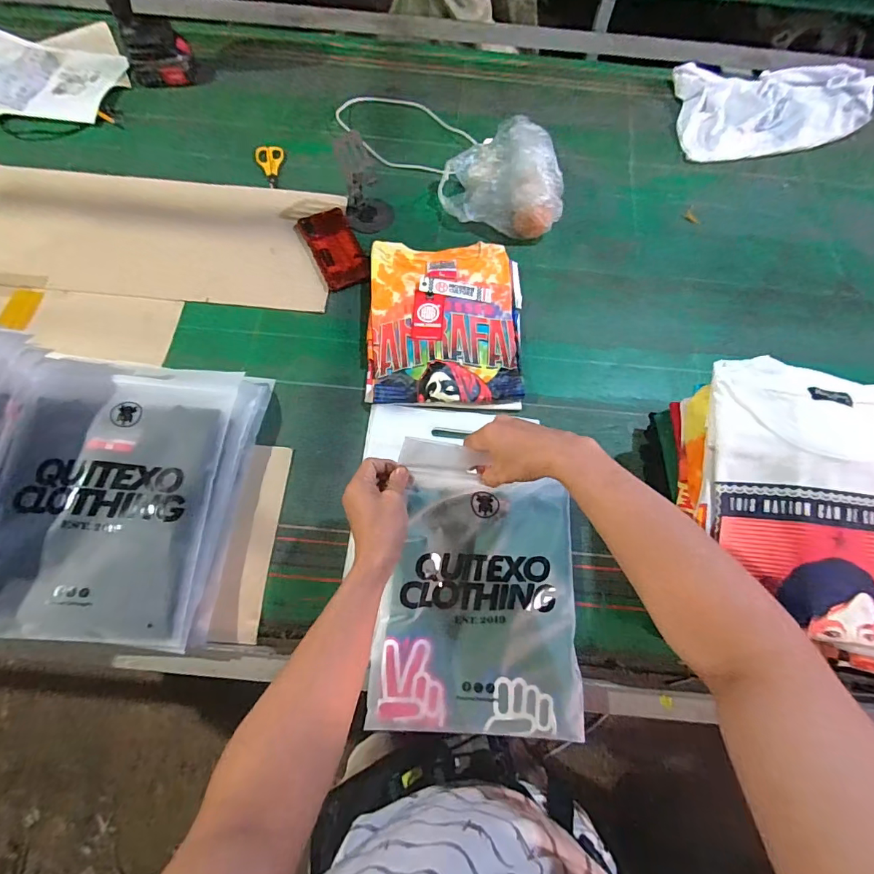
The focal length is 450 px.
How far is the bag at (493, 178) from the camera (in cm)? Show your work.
Opposite edges: (438, 185), (564, 184)
True size ≈ 21.9 cm
Size in pixels = √((564 − 438)² + (185 − 184)²) = 126 px
Depth = focal length × true size / size in pixels = 450 × 21.9 / 126 = 78.2 cm
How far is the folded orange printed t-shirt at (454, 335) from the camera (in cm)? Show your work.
Opposite edges: (477, 242), (476, 408)
True size ≈ 25.9 cm
Size in pixels = √((477 − 476)² + (408 − 242)²) = 166 px
Depth = focal length × true size / size in pixels = 450 × 25.9 / 166 = 70.2 cm
